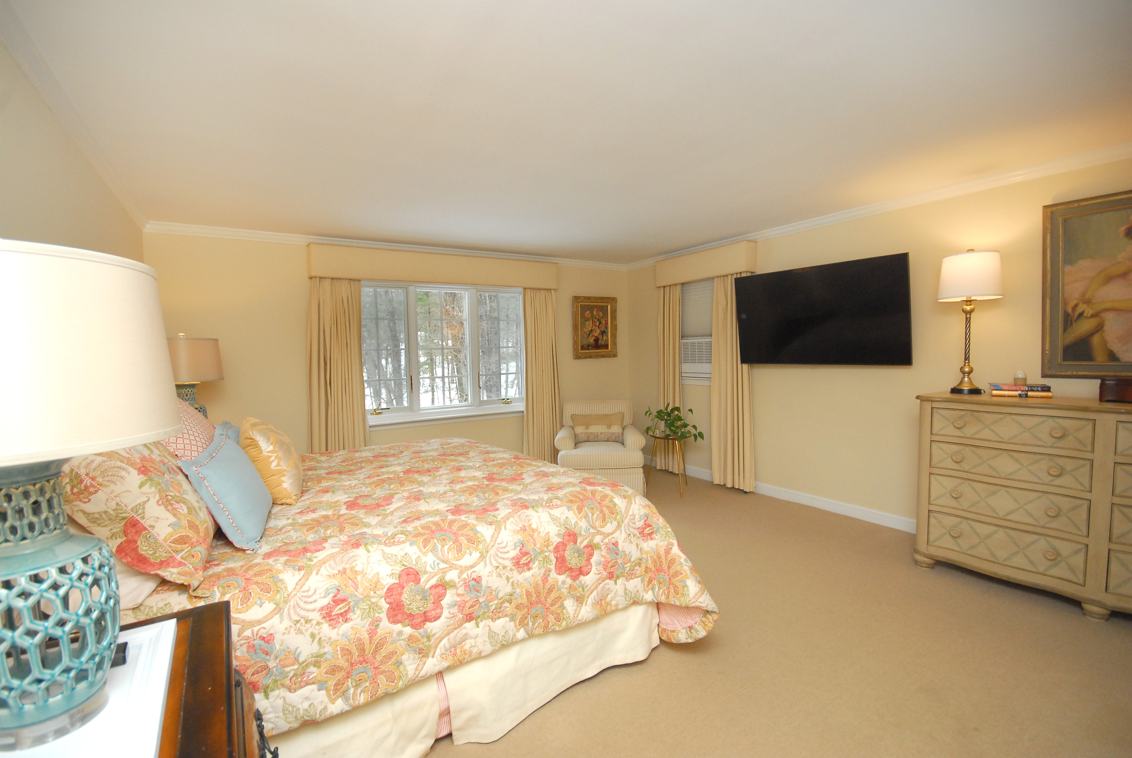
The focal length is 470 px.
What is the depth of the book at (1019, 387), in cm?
282.2
